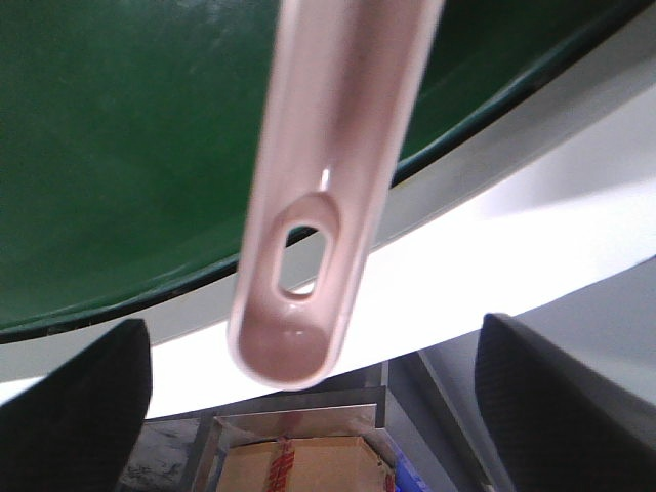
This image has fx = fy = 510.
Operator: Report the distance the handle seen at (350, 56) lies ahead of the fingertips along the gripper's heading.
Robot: About 1.5 cm
